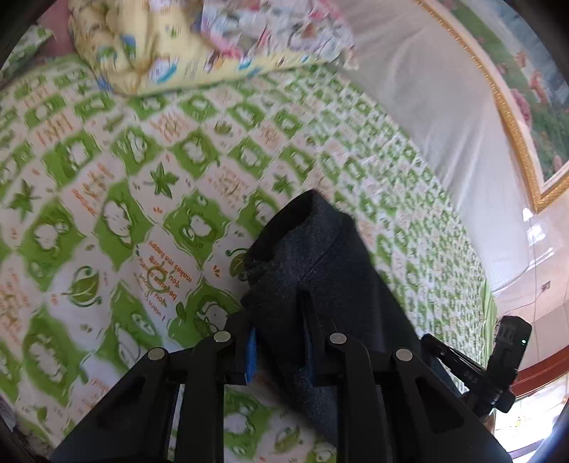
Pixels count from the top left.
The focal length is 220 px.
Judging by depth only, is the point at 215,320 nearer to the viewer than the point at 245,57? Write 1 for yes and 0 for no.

1

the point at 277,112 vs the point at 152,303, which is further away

That's the point at 277,112.

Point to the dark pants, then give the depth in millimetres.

313,249, 132 millimetres

